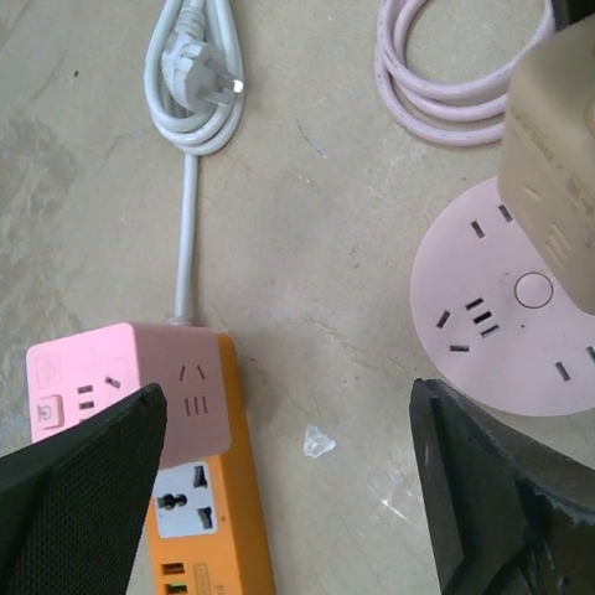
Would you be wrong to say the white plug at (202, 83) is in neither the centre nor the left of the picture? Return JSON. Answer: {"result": "yes"}
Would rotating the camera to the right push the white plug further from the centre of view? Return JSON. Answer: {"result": "yes"}
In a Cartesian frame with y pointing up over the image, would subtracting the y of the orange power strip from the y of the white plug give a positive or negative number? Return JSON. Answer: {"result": "positive"}
